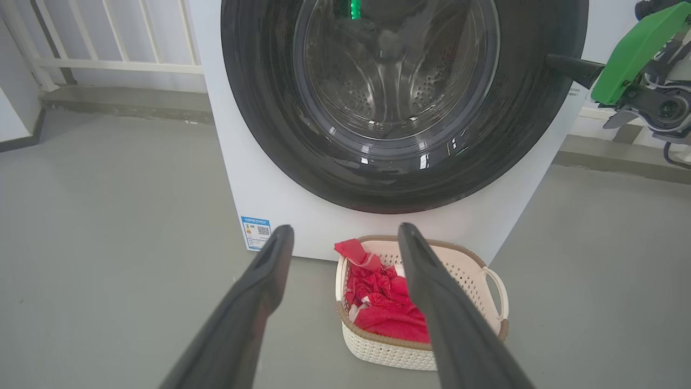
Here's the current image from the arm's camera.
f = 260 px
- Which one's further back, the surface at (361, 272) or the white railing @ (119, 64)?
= white railing @ (119, 64)
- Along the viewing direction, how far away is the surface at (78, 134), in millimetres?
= 1218
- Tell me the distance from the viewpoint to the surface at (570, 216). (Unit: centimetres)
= 93.0
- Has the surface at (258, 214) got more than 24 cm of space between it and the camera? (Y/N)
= Y
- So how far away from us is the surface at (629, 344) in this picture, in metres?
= 0.566
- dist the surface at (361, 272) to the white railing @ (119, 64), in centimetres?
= 167.2
